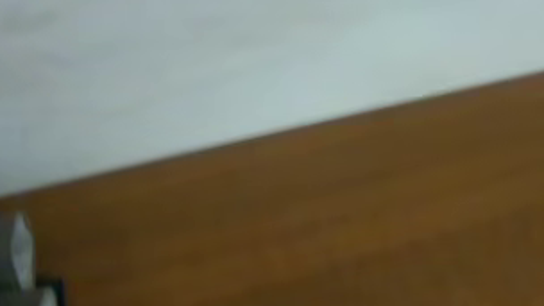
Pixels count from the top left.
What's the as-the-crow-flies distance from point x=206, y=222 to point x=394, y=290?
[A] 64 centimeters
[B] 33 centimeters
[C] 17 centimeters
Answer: C
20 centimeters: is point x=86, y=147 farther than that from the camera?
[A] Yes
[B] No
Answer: A
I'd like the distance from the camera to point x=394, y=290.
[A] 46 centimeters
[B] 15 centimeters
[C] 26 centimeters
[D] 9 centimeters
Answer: A
